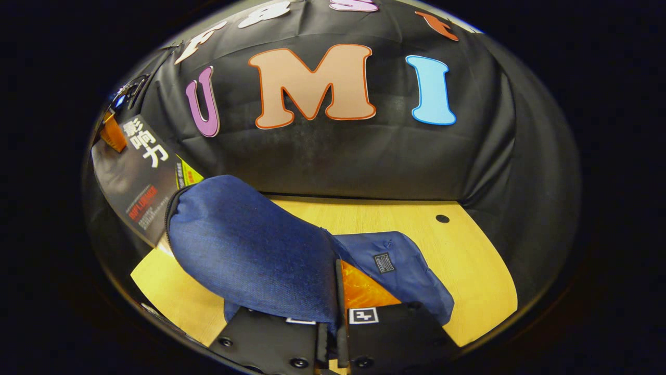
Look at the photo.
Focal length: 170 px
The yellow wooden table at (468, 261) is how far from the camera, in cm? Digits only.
32.1
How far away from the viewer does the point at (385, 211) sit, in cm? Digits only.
57.5
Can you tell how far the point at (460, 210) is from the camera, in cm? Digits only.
55.0
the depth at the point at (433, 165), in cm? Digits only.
52.1
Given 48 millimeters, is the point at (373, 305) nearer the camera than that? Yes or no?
no
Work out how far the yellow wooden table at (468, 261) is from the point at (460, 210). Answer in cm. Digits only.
30.5
